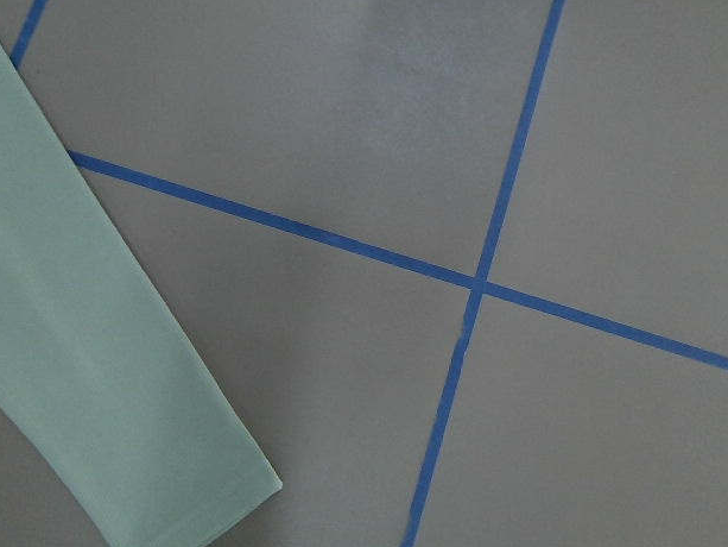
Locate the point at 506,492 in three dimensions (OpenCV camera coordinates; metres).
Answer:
(0.108, 0.167, 0.417)

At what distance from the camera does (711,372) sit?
43.7cm

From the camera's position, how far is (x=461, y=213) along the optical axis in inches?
17.25

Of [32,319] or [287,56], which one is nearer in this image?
[32,319]

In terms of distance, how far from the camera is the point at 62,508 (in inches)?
15.63

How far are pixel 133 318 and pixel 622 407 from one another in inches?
15.07

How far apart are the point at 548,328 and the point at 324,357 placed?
17.7cm

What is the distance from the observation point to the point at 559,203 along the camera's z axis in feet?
1.457

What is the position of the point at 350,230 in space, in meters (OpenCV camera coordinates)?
(-0.010, -0.034, 0.431)

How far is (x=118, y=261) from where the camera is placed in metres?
0.417

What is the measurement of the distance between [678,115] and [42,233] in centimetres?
52.1

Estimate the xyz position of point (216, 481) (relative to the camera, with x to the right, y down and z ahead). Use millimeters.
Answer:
(-108, 152, 405)

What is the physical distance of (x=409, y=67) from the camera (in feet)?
1.472

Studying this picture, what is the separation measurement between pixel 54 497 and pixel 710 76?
620mm

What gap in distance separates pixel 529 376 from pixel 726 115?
281mm

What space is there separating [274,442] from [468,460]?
5.79 inches

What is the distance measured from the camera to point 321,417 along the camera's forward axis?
415mm

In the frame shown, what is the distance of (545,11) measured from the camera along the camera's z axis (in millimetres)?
462

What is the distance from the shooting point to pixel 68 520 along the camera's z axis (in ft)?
1.300

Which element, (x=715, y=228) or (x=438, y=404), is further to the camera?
(x=715, y=228)
